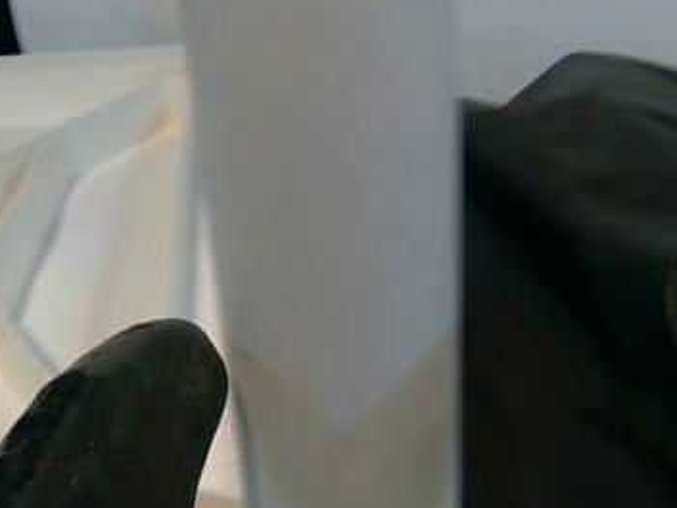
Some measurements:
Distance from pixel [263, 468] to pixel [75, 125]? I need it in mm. Approximately 352 millimeters.
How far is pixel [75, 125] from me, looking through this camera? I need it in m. About 0.421 meters.
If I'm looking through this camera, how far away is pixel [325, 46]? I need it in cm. Maybe 8.4 centimeters.
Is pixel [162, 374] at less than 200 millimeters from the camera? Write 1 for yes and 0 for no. 1
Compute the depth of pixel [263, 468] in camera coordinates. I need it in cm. I'd say 11.0 centimeters.
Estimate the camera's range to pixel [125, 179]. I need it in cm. Its depth is about 41.5 centimeters.
